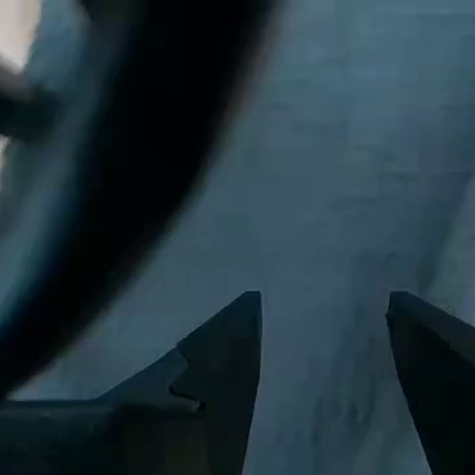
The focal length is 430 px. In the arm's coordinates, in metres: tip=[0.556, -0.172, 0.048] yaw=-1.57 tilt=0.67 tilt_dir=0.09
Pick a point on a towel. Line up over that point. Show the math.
Towel: at (397, 172)
Going straight down, the gripper lands at: (328, 330)
Offset right in the picture ~ 0.029 m
Offset up in the picture ~ 0.060 m
Picture right, in the arm's axes = (cos(yaw), sin(yaw)) = (cos(-1.57), sin(-1.57)) = (0.001, -1.000)
Picture up, in the arm's axes = (-sin(yaw), cos(yaw)) = (1.000, 0.001)
Move = offset right * picture right + offset up * picture up = 0.029 * (0.001, -1.000) + 0.060 * (1.000, 0.001) = (0.060, -0.029) m
New position = tip + move = (0.556, -0.172) + (0.060, -0.029) = (0.616, -0.201) m
Length of the move = sqrt(0.060**2 + (-0.029)**2) = 0.067 m
Lined up to begin with (within 0.02 m)? 0.067 >= 0.02, so no
